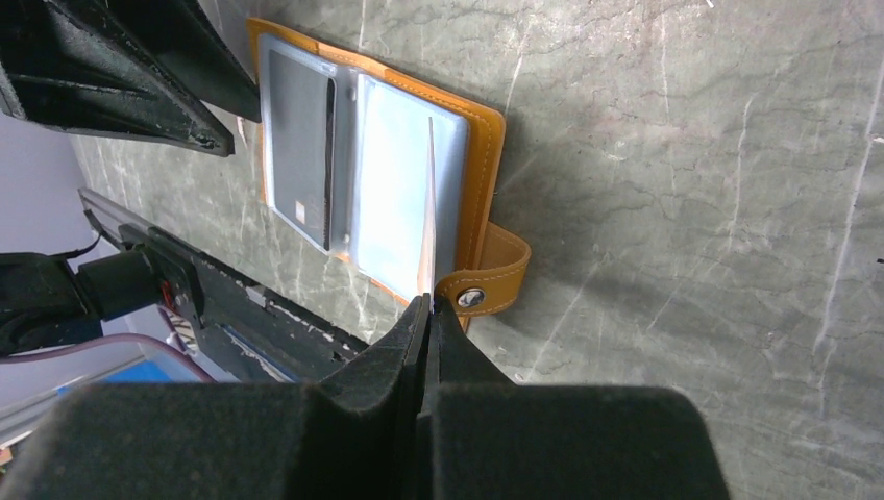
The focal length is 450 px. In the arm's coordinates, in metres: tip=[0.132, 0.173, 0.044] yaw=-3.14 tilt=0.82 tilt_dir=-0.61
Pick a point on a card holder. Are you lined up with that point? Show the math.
Card holder: at (489, 255)
Where the gripper would land, going straight down: (486, 273)
Offset right in the image ≈ 0.000 m
Offset up in the image ≈ 0.007 m
Image right, in the arm's axes = (cos(yaw), sin(yaw)) = (cos(-3.14), sin(-3.14)) = (-1.000, -0.002)
Image up, in the arm's axes = (-sin(yaw), cos(yaw)) = (0.002, -1.000)
Move = offset right × image right + offset up × image up = 0.000 × (-1.000, -0.002) + 0.007 × (0.002, -1.000) = (0.000, -0.007) m
Goal = tip + move = (0.132, 0.173) + (0.000, -0.007) = (0.132, 0.166) m
Distance to move = √(0.000² + (-0.007)²) = 0.007 m
Lined up (within 0.02 m)? 0.007 < 0.02, so yes
